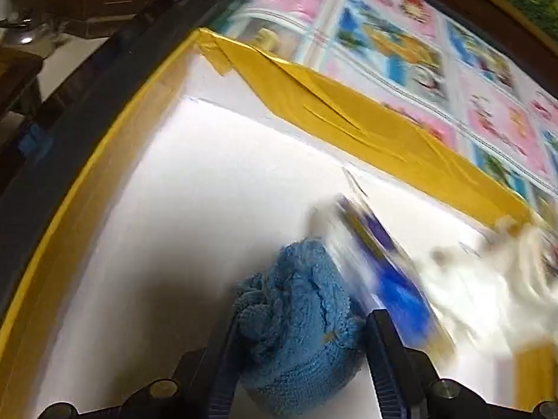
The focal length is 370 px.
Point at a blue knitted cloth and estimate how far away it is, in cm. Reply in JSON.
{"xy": [300, 327], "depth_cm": 10.4}
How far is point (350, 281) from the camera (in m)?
0.129
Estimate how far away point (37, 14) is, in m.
0.972
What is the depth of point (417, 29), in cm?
37.2
